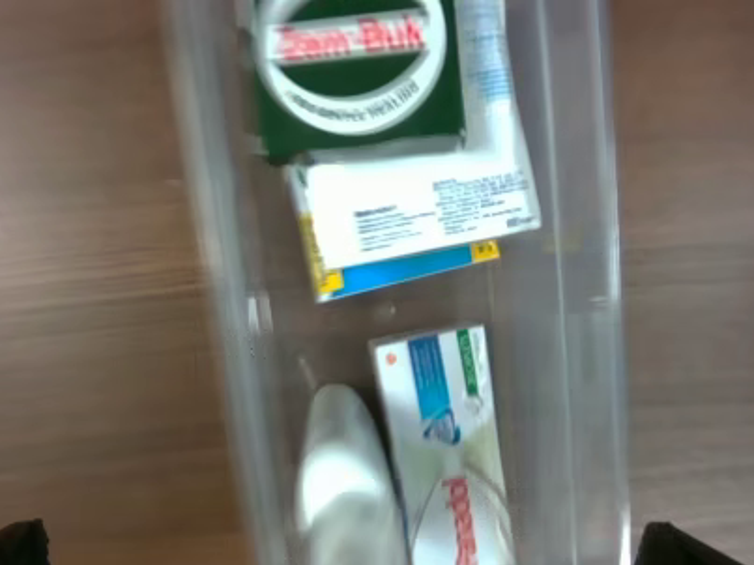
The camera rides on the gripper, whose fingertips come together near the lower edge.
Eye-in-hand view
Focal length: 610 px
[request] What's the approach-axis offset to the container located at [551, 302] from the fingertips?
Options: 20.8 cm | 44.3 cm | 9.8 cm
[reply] 20.8 cm
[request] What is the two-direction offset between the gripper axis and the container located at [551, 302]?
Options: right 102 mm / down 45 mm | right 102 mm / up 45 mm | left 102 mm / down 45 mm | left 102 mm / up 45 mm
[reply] right 102 mm / down 45 mm
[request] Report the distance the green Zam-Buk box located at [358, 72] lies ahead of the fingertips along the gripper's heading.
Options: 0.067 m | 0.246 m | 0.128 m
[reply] 0.128 m
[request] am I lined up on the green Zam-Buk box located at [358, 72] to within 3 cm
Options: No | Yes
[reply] No
